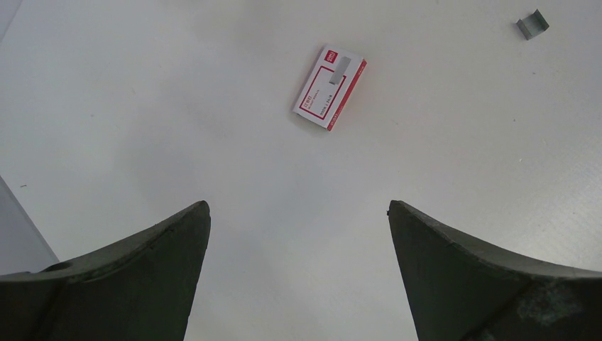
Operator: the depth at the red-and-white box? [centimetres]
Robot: roughly 27.1 cm
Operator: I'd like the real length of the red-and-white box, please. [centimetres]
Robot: roughly 6.8 cm
